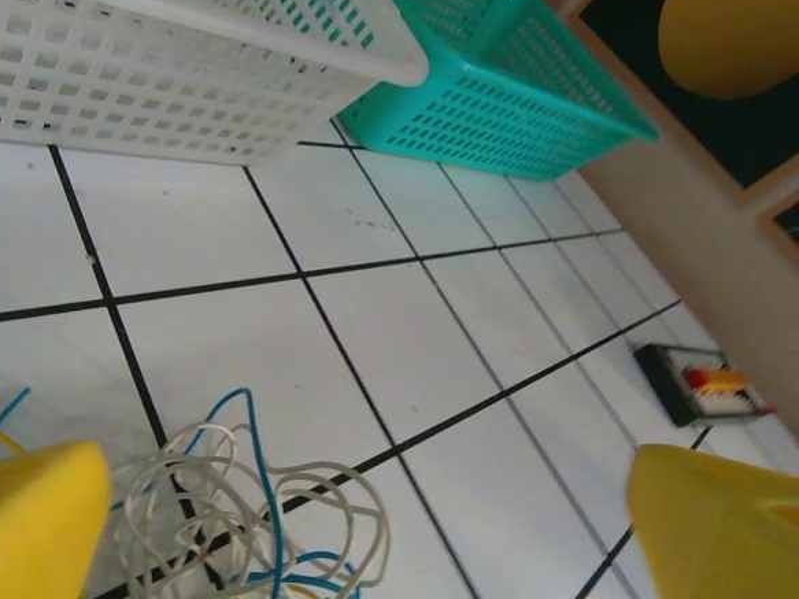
the teal basket located at [517, 102] height off gripper centerline, wrist view: 1.0cm up
the white basket located at [166, 50] height off gripper centerline, wrist view: 5.8cm up
the white basket located at [166, 50] ahead of fingertips along the approach axis: 14.2cm
approach-axis distance from the fingertips to the teal basket located at [517, 102]: 33.1cm
gripper lateral delta to the teal basket located at [517, 102]: 11.0cm to the right
TCP lateral offset to the white basket located at [166, 50]: 7.2cm to the left
